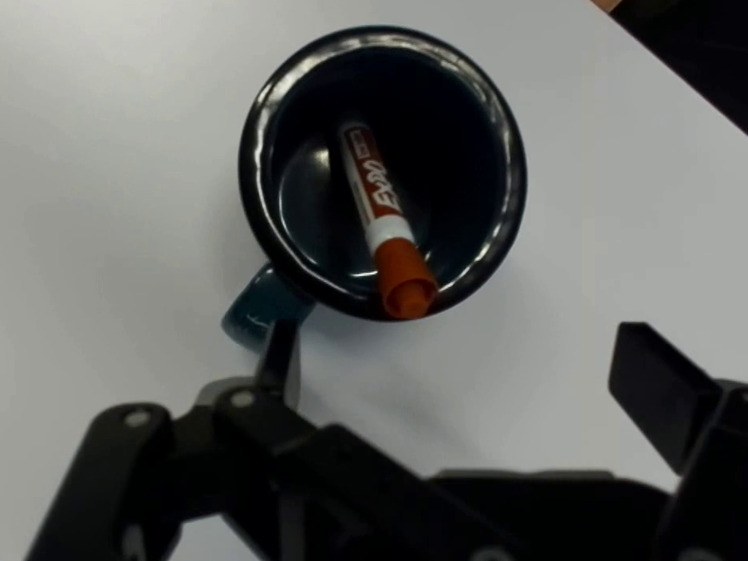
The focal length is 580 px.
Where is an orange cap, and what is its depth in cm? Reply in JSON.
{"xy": [408, 286], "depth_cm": 19.5}
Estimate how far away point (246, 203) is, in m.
0.201
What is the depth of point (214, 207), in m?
0.286
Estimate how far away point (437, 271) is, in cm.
23.2
